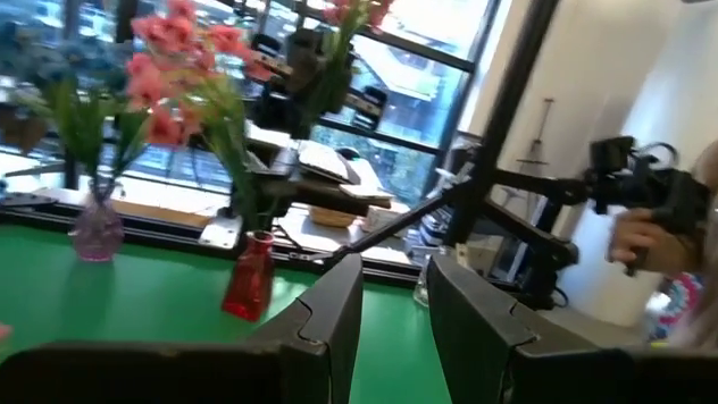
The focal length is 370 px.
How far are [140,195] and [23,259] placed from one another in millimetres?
296

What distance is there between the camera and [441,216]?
0.701 m

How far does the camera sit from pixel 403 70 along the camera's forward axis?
11.412 ft

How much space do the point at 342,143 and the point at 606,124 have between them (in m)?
2.396

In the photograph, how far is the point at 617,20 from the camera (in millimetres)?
2998

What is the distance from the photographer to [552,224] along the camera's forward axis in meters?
2.225

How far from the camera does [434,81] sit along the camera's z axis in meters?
3.512

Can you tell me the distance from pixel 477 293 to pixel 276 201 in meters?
0.529

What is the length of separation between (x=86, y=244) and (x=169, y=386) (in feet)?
1.911

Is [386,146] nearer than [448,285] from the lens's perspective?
No

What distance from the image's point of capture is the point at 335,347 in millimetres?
63

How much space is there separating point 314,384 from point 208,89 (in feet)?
1.310

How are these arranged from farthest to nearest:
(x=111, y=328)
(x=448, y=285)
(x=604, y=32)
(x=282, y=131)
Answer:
(x=604, y=32), (x=282, y=131), (x=111, y=328), (x=448, y=285)

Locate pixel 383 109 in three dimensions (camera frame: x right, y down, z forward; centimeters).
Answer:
(3.3, -12.2, 48.8)

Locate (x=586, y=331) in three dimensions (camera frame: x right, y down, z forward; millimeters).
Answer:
(1718, 981, 2717)

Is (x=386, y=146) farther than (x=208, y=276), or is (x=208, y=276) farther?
(x=386, y=146)

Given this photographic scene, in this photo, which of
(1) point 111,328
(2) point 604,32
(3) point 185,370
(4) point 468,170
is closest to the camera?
(3) point 185,370

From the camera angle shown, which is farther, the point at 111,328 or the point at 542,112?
the point at 542,112

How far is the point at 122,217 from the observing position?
62.2cm

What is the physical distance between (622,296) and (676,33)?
2.098 m

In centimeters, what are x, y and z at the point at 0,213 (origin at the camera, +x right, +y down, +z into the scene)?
(-52.4, 1.8, 53.9)

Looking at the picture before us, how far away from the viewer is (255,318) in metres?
0.487

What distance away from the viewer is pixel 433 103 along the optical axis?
3566mm
